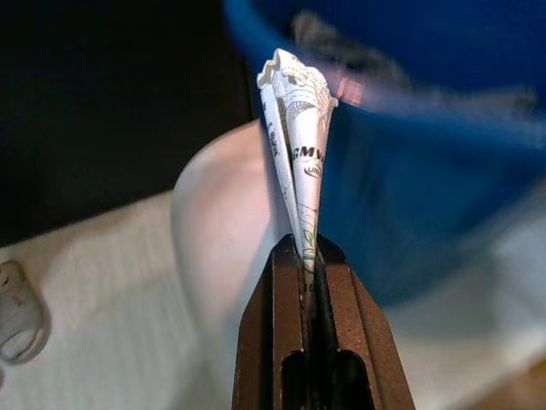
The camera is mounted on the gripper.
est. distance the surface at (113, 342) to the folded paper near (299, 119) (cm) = 78
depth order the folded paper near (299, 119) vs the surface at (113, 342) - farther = surface at (113, 342)
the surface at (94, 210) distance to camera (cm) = 91
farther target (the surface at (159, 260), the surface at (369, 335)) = surface at (159, 260)
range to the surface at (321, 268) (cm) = 8
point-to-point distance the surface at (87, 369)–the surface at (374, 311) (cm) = 81
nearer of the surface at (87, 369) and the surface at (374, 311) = surface at (374, 311)
